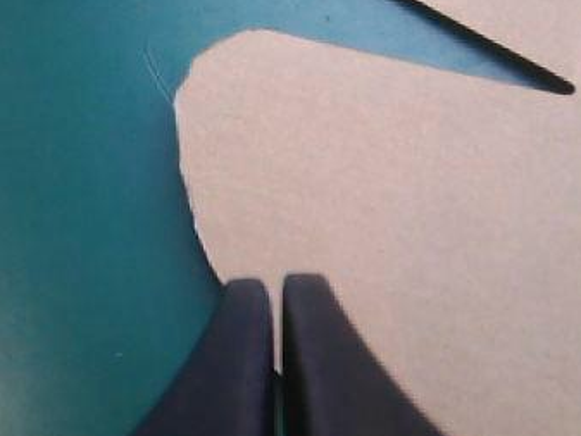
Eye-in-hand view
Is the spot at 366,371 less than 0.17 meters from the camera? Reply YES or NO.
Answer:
YES
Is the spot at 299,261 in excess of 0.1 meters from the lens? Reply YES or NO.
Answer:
YES
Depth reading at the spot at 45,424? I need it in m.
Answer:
About 0.200 meters.
